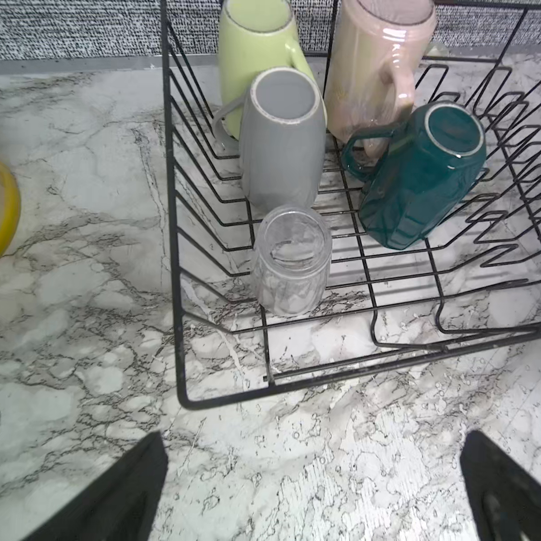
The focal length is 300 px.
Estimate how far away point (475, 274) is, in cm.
34.7
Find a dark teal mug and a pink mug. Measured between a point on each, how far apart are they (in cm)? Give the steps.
Dark teal mug: at (423, 175), depth: about 23.0 cm
Pink mug: at (384, 34), depth: about 24.1 cm
Gap across the image: about 11.2 cm
Depth gap = 24.1 - 23.0 = 1.1 cm
Total distance = sqrt(gap across the image^2 + depth gap^2) = sqrt(11.2^2 + 1.1^2) = 11.3 cm
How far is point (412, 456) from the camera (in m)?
0.28
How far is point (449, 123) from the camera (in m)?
0.22
